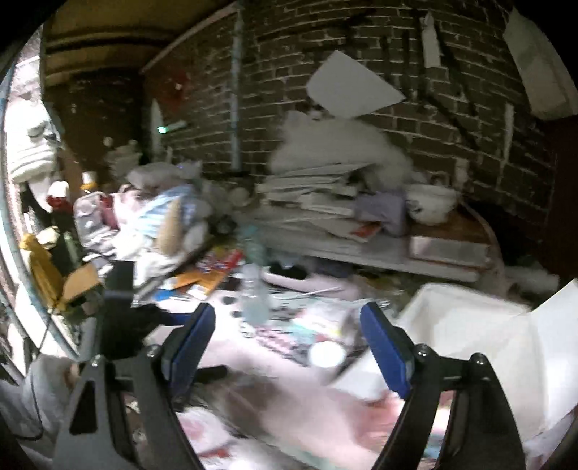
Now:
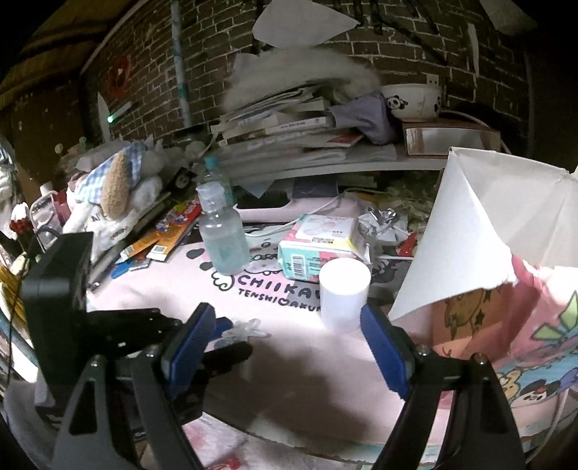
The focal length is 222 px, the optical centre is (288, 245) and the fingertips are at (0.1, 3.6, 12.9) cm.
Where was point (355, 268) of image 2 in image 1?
[334, 351]
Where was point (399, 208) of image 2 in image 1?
[394, 298]
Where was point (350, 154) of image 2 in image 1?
[365, 249]
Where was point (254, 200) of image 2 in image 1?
[281, 269]
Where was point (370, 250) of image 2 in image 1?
[356, 333]
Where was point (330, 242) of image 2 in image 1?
[325, 327]
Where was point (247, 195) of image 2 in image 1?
[276, 263]
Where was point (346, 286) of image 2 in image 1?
[324, 362]
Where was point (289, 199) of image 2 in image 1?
[308, 273]
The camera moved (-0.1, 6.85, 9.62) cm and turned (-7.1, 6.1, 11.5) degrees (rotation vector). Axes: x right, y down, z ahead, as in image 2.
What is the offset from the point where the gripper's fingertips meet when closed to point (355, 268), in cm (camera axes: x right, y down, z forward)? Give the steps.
Same point in image 1: (334, 351)
Lens distortion: too large to triangulate
Estimated depth ≈ 16.6 cm
Right of the camera ≈ 5.2 cm
Down from the camera ≈ 1.8 cm
Offset = (right, down, depth) − fingertips = (5.2, 1.8, 16.6) − (0.1, 3.6, 12.9) = (5.1, -1.8, 3.7) cm
Between the fingers? no
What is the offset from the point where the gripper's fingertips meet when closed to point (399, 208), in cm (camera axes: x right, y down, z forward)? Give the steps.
Same point in image 1: (394, 298)
Lens distortion: too large to triangulate
Estimated depth ≈ 29.9 cm
Right of the camera ≈ 16.5 cm
Down from the camera ≈ -5.4 cm
Offset = (right, down, depth) − fingertips = (16.5, -5.4, 29.9) − (0.1, 3.6, 12.9) = (16.4, -9.0, 17.0) cm
Between the fingers? no
